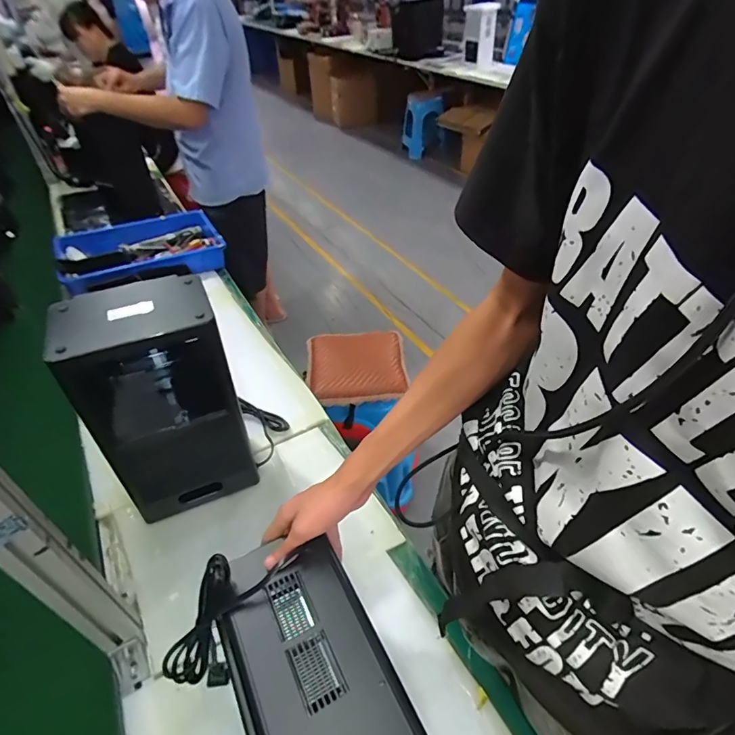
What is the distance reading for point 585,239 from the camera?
0.257m

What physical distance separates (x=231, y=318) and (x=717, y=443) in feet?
3.961

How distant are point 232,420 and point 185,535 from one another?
20.4 centimetres

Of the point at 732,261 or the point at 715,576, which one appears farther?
the point at 715,576

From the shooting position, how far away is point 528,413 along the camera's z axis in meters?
0.367

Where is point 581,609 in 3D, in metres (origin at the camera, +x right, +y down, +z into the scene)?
(0.159, 0.180, 0.337)

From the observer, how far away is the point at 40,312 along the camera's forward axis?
1218 mm

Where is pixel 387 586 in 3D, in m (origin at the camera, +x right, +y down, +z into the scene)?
(0.030, 0.329, 0.682)

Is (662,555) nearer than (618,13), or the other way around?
(618,13)

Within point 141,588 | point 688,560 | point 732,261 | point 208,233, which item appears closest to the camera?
point 732,261

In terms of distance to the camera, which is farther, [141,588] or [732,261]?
[141,588]

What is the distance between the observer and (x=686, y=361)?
0.204m

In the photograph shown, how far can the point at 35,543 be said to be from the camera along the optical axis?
1.412 ft

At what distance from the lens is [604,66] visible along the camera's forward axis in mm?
227

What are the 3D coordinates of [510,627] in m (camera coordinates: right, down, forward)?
(0.121, 0.219, 0.383)

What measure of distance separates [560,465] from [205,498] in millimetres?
632

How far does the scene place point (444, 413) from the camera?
47.0cm

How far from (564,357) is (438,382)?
171 mm

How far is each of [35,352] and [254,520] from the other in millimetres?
877

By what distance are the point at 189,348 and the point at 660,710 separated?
1.880ft

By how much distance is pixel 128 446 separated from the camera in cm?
62.1

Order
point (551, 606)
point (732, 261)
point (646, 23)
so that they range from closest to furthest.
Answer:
1. point (732, 261)
2. point (646, 23)
3. point (551, 606)

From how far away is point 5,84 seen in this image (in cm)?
187.9
